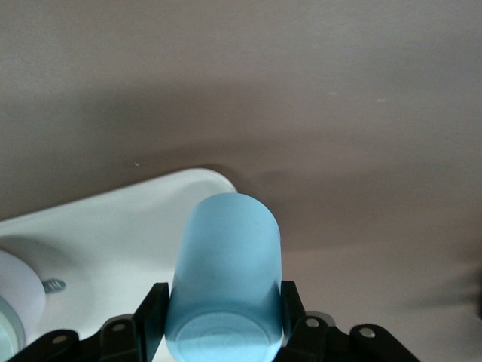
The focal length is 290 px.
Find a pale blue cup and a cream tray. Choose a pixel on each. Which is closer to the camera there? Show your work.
Pale blue cup: pixel (227, 264), depth: about 14.1 cm
Cream tray: pixel (114, 227), depth: about 25.8 cm
Compare the depths: 14.1 < 25.8
Closer to the camera: pale blue cup
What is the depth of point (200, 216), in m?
0.183
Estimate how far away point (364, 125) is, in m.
0.232
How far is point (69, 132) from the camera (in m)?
0.228
